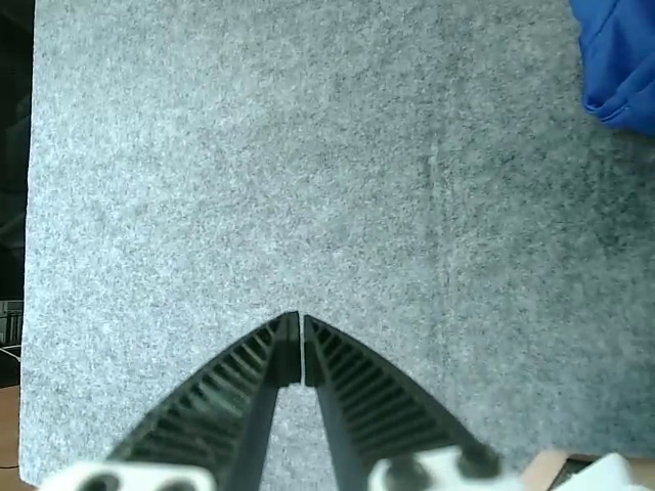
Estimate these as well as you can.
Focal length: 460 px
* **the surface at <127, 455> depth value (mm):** 81
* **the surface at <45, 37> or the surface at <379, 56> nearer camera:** surface at <379, 56>
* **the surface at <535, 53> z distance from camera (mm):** 248
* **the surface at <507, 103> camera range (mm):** 254
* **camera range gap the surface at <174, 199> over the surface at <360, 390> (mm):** 257
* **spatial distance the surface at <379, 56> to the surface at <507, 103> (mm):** 85
